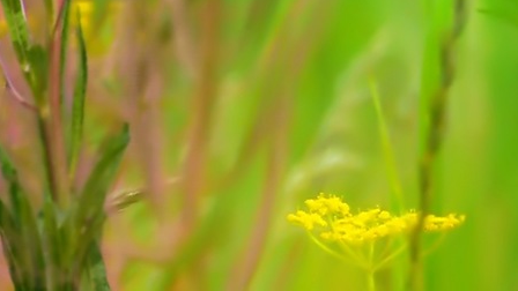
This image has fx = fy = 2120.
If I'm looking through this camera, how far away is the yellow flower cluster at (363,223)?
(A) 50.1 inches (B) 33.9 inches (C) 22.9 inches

(C) 22.9 inches

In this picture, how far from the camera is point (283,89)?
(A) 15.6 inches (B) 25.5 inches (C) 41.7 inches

(B) 25.5 inches

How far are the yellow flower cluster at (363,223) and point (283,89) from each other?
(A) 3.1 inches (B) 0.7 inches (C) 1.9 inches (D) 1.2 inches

(A) 3.1 inches

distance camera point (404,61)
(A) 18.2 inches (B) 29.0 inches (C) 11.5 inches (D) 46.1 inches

(B) 29.0 inches

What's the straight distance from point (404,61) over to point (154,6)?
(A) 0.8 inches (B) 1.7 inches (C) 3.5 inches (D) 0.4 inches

(C) 3.5 inches

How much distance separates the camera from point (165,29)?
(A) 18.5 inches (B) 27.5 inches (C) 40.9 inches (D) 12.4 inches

(B) 27.5 inches

